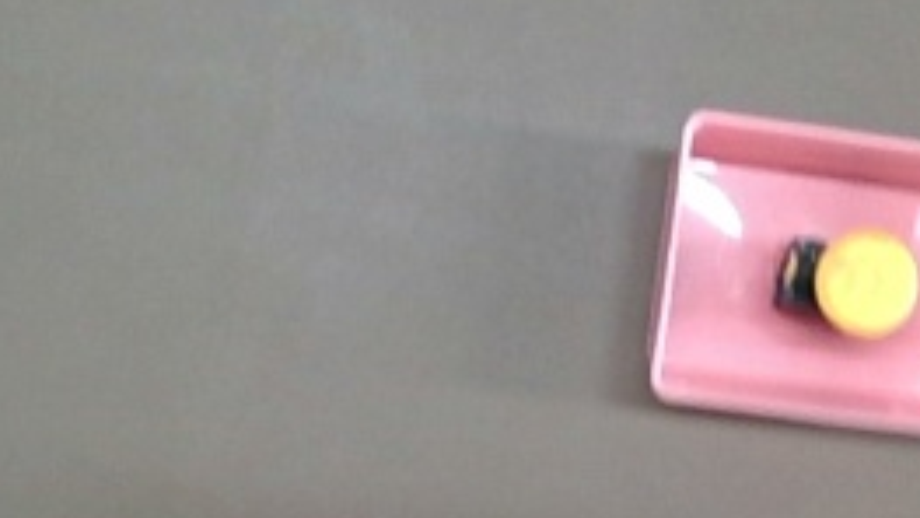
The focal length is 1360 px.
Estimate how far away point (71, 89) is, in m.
0.561
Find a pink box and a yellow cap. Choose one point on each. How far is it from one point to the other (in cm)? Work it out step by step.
Pink box: at (760, 183), depth: about 58.1 cm
Yellow cap: at (869, 278), depth: about 50.1 cm
Gap in the image plane: about 5.4 cm
Depth gap = 58.1 - 50.1 = 8.0 cm
Total distance = sqrt(gap in the image plane^2 + depth gap^2) = sqrt(5.4^2 + 8.0^2) = 9.7 cm
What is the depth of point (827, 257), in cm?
50.2
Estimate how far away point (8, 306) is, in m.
0.564
